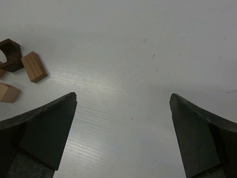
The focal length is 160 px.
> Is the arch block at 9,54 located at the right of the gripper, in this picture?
No
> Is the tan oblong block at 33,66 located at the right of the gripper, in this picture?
No
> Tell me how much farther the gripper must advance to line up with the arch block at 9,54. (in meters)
Around 0.170 m
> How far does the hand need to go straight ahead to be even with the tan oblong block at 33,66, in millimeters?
Around 142 mm
